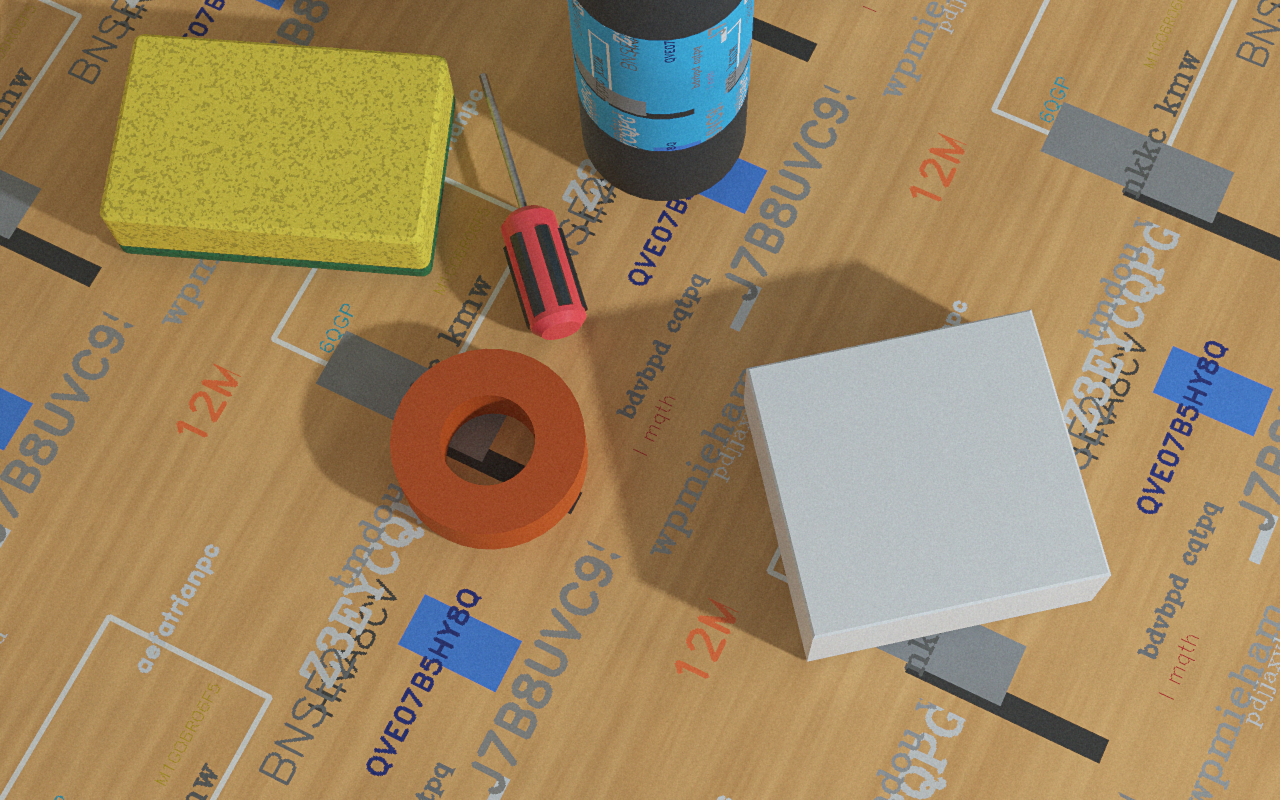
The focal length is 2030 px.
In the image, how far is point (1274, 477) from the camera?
2.271 feet

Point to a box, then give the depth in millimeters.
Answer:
(922, 485), 657 millimeters

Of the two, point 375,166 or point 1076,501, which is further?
point 375,166

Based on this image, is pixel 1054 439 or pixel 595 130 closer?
pixel 1054 439

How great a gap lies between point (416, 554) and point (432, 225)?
11.7 centimetres

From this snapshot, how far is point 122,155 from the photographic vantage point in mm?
708

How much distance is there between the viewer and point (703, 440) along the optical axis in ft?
2.300

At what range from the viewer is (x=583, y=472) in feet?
2.263

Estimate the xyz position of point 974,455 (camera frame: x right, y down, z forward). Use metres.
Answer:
(0.109, 0.018, 0.660)

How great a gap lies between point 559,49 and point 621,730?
0.255 metres

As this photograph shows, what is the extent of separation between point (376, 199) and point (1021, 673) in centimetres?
27.1

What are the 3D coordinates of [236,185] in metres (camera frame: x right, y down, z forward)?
(-0.140, -0.074, 0.703)

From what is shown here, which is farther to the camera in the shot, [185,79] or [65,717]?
[185,79]

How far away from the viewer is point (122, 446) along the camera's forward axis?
2.312 ft

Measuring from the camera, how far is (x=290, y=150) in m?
0.707

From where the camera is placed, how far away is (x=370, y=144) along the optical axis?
0.707 metres

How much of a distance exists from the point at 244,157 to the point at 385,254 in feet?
0.195

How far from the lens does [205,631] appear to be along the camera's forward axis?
0.682 m
